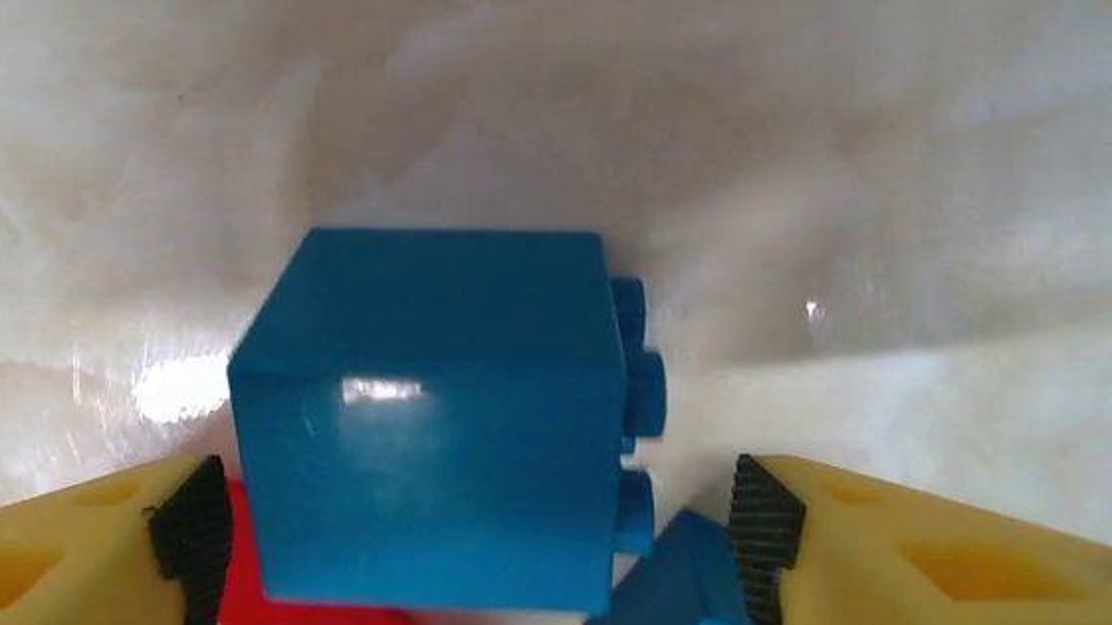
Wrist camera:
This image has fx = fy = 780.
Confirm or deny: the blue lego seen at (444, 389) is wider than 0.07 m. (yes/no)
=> No
